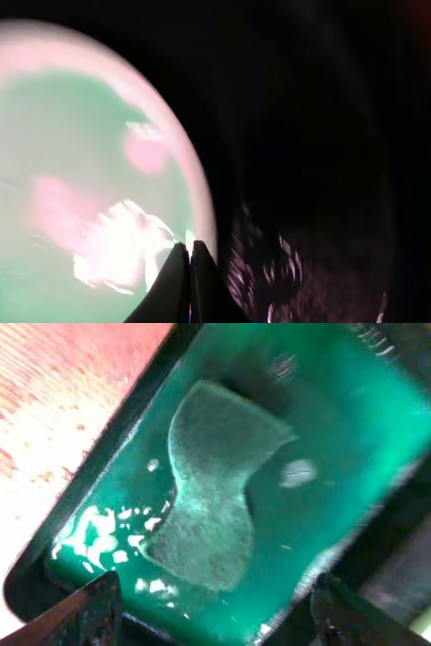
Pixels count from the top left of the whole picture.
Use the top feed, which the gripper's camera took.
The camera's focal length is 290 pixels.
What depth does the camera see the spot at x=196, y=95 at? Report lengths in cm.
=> 13.2
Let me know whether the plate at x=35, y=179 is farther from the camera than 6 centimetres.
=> Yes
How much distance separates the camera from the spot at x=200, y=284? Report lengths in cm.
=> 6.7
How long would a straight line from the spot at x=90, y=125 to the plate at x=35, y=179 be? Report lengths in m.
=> 0.043
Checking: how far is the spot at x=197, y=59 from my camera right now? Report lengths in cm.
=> 13.5
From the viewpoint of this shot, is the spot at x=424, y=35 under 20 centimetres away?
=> Yes
